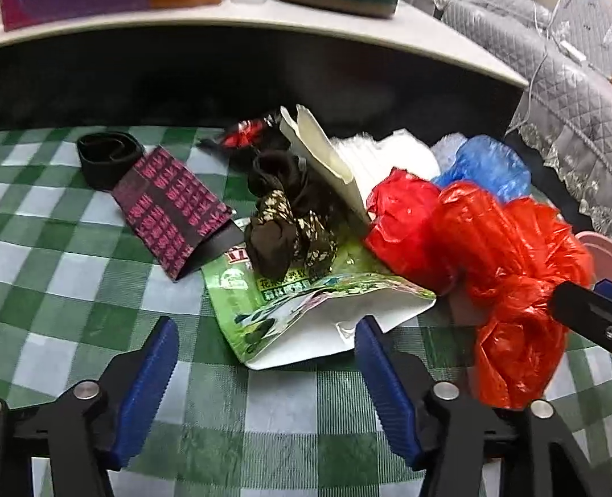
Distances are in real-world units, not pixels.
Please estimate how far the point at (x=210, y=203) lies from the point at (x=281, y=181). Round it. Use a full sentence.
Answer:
The point at (x=281, y=181) lies at a distance from the point at (x=210, y=203) of about 4 centimeters.
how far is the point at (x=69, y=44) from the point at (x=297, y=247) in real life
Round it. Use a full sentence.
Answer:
The point at (x=297, y=247) and the point at (x=69, y=44) are 25 centimeters apart.
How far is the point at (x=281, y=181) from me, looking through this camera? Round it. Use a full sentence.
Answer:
The point at (x=281, y=181) has a depth from the camera of 19 centimeters.
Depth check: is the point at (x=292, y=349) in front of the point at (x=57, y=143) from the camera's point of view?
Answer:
yes
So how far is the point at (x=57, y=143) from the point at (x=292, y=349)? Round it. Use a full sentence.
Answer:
The estimated distance from the point at (x=292, y=349) to the point at (x=57, y=143) is 27 centimeters.
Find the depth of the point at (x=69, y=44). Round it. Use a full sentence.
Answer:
Seen from the camera, the point at (x=69, y=44) lies at a depth of 20 centimeters.
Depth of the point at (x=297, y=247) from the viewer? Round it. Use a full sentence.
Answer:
From the lens, the point at (x=297, y=247) is about 18 centimeters away.
